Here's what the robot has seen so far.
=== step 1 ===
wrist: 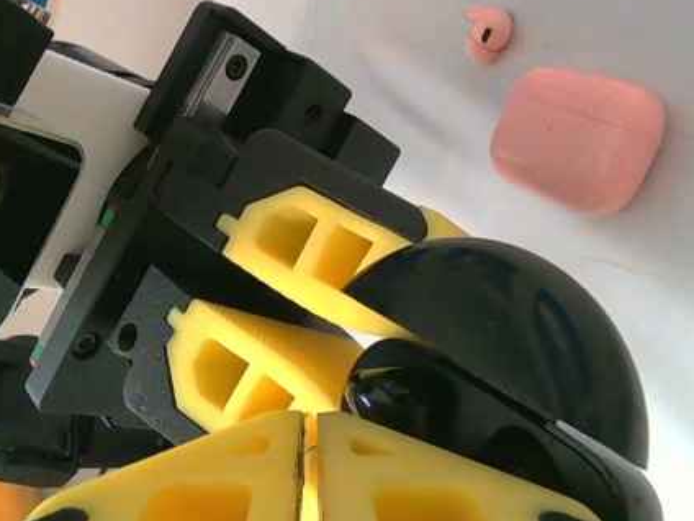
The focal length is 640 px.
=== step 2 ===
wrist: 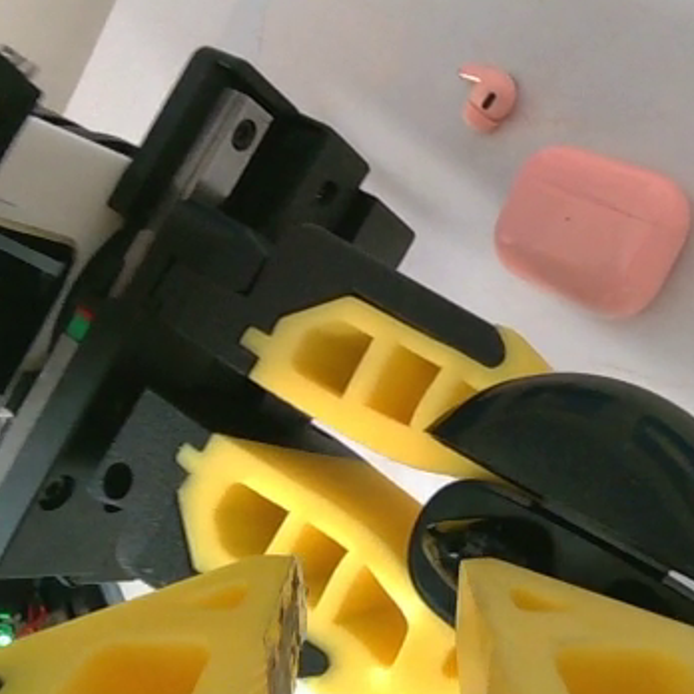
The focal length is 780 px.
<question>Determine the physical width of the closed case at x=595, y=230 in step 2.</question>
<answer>Around 5.7 centimetres, I'd say.</answer>
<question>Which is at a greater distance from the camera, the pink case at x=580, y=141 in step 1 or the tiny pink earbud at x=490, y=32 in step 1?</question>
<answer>The more distant is the tiny pink earbud.</answer>
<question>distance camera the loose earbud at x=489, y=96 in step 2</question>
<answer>Its depth is about 27.9 centimetres.</answer>
